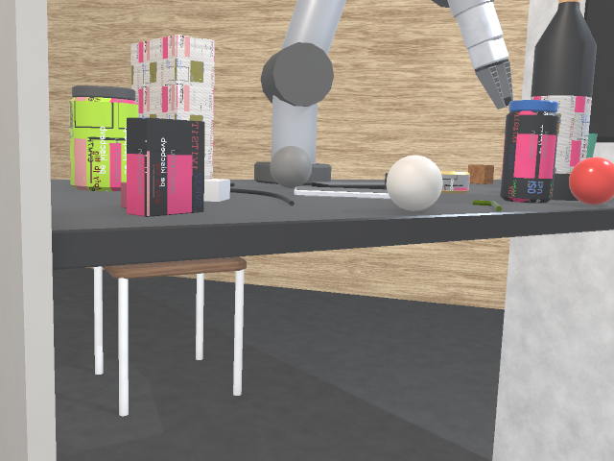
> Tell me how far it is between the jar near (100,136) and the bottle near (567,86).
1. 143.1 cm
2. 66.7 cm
2. 66.7 cm
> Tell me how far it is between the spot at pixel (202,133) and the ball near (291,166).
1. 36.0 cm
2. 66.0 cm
1. 36.0 cm
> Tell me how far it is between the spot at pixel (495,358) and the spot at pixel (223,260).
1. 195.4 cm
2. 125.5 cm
2. 125.5 cm
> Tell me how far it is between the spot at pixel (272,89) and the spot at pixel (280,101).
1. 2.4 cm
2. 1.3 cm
1. 2.4 cm
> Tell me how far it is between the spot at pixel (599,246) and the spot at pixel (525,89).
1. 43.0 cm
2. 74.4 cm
1. 43.0 cm
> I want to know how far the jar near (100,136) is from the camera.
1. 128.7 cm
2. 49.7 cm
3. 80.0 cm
3. 80.0 cm
